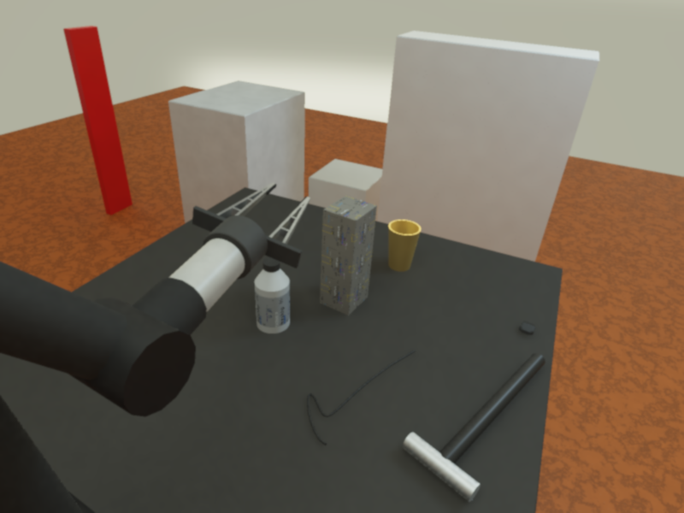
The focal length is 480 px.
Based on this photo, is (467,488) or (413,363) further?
(413,363)

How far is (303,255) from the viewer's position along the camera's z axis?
3.672 ft

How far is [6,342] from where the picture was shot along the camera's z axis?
0.296 m

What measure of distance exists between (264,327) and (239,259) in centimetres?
42.1

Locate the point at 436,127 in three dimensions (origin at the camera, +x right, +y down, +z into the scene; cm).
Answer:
(35.6, -48.4, 178.8)

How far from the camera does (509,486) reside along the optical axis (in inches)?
25.43

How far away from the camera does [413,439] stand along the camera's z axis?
67.1 cm

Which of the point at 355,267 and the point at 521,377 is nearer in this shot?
the point at 521,377

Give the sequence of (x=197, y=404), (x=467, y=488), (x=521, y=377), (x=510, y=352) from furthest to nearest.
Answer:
1. (x=510, y=352)
2. (x=521, y=377)
3. (x=197, y=404)
4. (x=467, y=488)

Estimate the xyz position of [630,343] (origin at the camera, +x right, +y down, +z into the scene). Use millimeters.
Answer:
(1421, 427, 2340)

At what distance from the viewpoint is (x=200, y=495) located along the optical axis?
61.2 cm

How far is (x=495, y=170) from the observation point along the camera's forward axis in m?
1.770

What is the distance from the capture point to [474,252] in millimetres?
1172

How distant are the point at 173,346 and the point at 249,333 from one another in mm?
523

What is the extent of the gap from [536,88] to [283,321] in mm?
1240

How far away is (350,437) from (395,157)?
1.399 metres

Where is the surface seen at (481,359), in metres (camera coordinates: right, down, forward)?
(0.251, 0.185, 0.853)

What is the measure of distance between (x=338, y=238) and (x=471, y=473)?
434mm

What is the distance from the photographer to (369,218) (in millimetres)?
872

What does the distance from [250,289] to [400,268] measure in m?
0.338

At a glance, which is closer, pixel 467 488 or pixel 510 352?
pixel 467 488

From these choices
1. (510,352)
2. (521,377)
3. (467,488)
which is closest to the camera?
(467,488)

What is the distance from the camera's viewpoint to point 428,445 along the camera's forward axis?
0.667m
